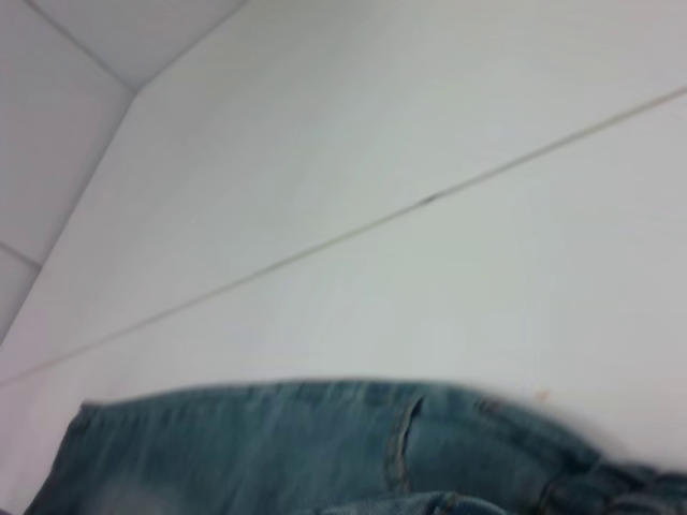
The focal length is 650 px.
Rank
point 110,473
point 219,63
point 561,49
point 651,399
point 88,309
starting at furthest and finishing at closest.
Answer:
point 219,63 → point 88,309 → point 110,473 → point 561,49 → point 651,399

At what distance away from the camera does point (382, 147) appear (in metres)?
0.484

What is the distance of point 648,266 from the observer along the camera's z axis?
27.4 cm

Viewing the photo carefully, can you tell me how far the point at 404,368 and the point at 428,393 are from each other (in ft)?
0.099

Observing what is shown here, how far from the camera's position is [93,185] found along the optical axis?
103.2cm

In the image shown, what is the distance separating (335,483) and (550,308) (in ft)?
0.434

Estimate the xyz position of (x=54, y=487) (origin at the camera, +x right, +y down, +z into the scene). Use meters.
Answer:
(-0.232, 0.179, 0.513)

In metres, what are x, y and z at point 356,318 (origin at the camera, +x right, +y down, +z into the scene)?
(0.004, 0.035, 0.387)

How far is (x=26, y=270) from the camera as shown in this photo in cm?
93.0

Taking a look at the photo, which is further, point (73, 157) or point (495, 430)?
point (73, 157)

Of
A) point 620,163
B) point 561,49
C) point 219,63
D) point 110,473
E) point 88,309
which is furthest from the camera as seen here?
point 219,63

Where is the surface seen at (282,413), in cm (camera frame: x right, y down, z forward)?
(-3.9, 8.9, 37.5)

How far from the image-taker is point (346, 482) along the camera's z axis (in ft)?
1.023

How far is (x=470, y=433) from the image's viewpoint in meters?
0.277

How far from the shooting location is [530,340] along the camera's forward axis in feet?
0.959

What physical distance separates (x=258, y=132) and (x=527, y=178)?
0.390 metres

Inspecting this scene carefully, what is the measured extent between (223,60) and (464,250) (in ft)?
2.250

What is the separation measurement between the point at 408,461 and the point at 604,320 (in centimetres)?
10.5

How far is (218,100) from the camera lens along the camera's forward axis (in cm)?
84.4

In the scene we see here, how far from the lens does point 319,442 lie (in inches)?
13.45

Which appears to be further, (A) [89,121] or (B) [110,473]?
(A) [89,121]

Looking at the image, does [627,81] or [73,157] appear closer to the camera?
[627,81]

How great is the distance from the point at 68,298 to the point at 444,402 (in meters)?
0.633
